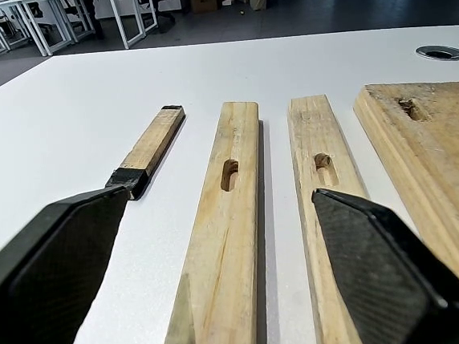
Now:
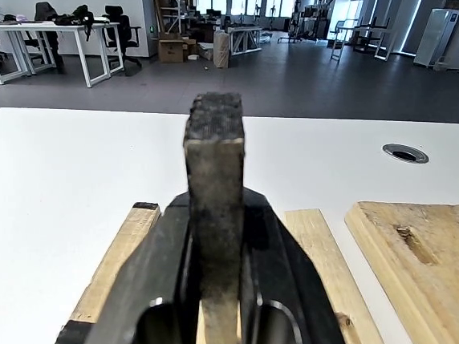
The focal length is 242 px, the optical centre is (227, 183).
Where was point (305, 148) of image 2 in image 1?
[328, 57]
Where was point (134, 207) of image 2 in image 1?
[163, 108]
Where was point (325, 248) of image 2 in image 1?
[321, 119]
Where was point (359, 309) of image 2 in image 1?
[340, 151]
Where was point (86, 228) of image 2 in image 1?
[128, 126]
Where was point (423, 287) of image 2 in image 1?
[406, 134]
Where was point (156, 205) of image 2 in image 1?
[180, 107]
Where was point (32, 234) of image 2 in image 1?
[90, 132]
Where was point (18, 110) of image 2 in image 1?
[67, 56]
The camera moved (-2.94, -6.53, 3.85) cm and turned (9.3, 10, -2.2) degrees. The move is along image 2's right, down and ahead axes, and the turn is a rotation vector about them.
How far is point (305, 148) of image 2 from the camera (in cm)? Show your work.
In image 1: (328, 57)
Lens distortion: small
Corrected for the turn = (328, 57) rotated by (-9.3, -10, 2.2) degrees = (280, 111)
Shift in y = 111 - 148 = -37 px
Pixels from centre = 111 - 183 = -72 px
Depth = (focal length * move down - pixels from centre * move ahead) / shift = (242 * (-6.53) - (-72) * 3.85) / (-37) = (-1580.26 - (-277.2)) / (-37) = -1303.06 / (-37) = 35.2 cm
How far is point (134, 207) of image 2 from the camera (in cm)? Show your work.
In image 1: (163, 108)
Lens distortion: small
Corrected for the turn = (163, 108) rotated by (-9.3, -10, 2.2) degrees = (121, 143)
Shift in y = 143 - 207 = -64 px
Pixels from centre = 143 - 183 = -40 px
Depth = (focal length * move down - pixels from centre * move ahead) / shift = (242 * (-6.53) - (-40) * 3.85) / (-64) = (-1580.26 - (-154)) / (-64) = -1426.26 / (-64) = 22.3 cm
